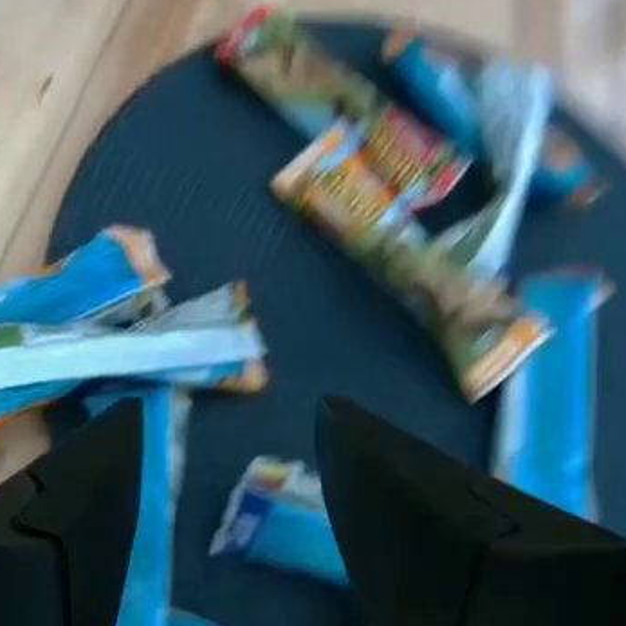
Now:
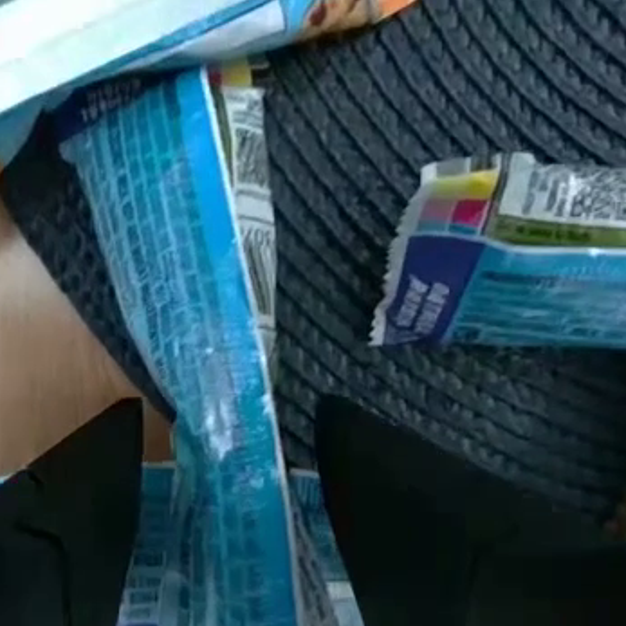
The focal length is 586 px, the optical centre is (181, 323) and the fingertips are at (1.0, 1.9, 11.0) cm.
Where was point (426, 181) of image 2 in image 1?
[254, 463]
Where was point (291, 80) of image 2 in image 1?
[200, 406]
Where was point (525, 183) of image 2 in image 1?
[295, 474]
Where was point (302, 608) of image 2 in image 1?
out of view
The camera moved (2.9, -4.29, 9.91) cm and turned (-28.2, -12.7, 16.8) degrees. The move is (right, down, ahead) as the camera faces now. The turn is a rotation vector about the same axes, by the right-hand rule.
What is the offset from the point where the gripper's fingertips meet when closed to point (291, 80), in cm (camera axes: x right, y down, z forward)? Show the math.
In image 1: (200, 406)
Lens distortion: small
With the camera's turn undone = (200, 406) rotated by (28.2, 12.7, -16.8) degrees = (319, 78)
Shift in x = 319 − 291 = 28 px
Pixels from centre = 319 − 181 = 138 px
Depth = (focal length × move right − pixels from centre × move ahead) ÷ shift = (586 × 2.9 − 138 × 9.91) ÷ 28 = (1699.4 − 1367.58) ÷ 28 = 331.82 ÷ 28 = 11.9 cm
Right of the camera = (x − centre x) × depth ÷ focal length = (291 − 181) × 11.9 ÷ 586 = 2.2 cm
Down from the camera = (y − centre y) × depth ÷ focal length = (80 − 323) × 11.9 ÷ 586 = -4.9 cm
From the fingertips = (right, down, depth) − fingertips = (2.2, -4.9, 11.9) − (1.0, 1.9, 11.0) = (1.2, -6.8, 0.9) cm
Between the fingers? no
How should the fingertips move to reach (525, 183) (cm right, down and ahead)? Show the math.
In image 1: (295, 474)
Lens distortion: small
With the camera's turn undone = (295, 474) rotated by (28.2, 12.7, -16.8) degrees = (440, 118)
Shift in x = 440 − 525 = -85 px
Pixels from centre = 440 − 181 = 259 px
Depth = (focal length × move right − pixels from centre × move ahead) ÷ shift = (586 × 2.9 − 259 × 9.91) ÷ (-85) = (1699.4 − 2566.69) ÷ (-85) = -867.29 ÷ (-85) = 10.2 cm
Right of the camera = (x − centre x) × depth ÷ focal length = (525 − 181) × 10.2 ÷ 586 = 6.0 cm
Down from the camera = (y − centre y) × depth ÷ focal length = (183 − 323) × 10.2 ÷ 586 = -2.4 cm
From the fingertips = (right, down, depth) − fingertips = (6.0, -2.4, 10.2) − (1.0, 1.9, 11.0) = (5.0, -4.3, -0.8) cm
Between the fingers? no
